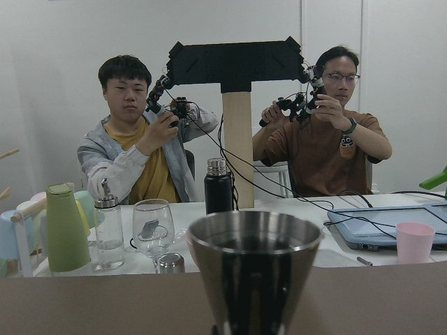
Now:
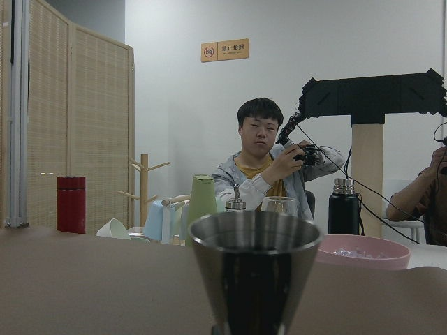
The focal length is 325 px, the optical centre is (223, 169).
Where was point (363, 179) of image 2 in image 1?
[235, 148]
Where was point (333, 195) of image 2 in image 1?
[208, 176]
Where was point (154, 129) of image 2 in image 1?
out of view
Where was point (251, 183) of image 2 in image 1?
[127, 157]
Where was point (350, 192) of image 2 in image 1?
[223, 173]
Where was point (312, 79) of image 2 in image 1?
[178, 43]
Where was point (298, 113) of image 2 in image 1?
[167, 78]
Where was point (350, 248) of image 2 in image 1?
hidden
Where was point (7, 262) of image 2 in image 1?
out of view
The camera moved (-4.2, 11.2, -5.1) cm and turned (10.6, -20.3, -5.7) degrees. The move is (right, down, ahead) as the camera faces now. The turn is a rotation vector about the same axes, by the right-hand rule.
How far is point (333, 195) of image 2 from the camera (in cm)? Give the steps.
Same point in image 1: (208, 176)
Lens distortion: small
With the camera's turn undone = (208, 176) rotated by (-10.6, 20.3, 5.7) degrees = (324, 244)
Parallax in y = 244 - 195 = 49 px
Pixels from centre = 244 - 169 = 75 px
Depth = (focal length * move down - pixels from centre * move ahead) / parallax = (325 * 11.2 - 75 * (-5.1)) / 49 = (3640 - (-382.5)) / 49 = 4022.5 / 49 = 82.1 cm
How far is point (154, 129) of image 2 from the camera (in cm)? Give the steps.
Same point in image 1: out of view, so can't triangulate
Depth by eye: about 279.1 cm
